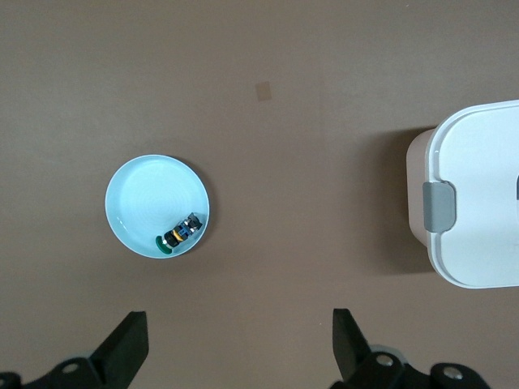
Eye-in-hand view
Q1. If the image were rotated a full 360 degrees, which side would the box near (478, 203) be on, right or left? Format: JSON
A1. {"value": "right"}

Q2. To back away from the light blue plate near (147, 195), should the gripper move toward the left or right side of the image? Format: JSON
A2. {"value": "right"}

